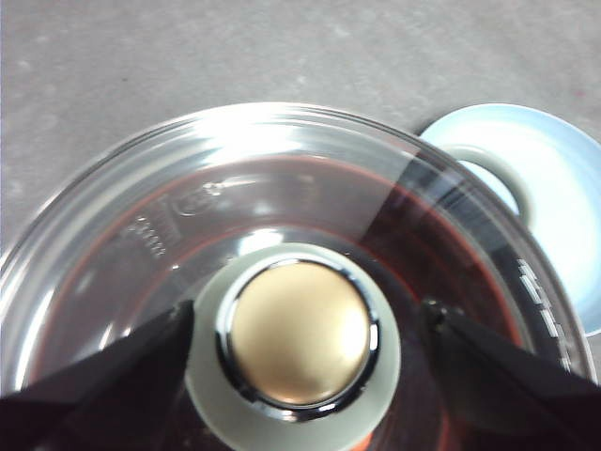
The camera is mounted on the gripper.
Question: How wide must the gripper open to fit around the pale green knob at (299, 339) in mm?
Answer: Roughly 38 mm.

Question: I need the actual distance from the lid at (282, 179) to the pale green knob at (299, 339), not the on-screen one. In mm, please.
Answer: Roughly 120 mm.

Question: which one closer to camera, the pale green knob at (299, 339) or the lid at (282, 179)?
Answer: That's the pale green knob.

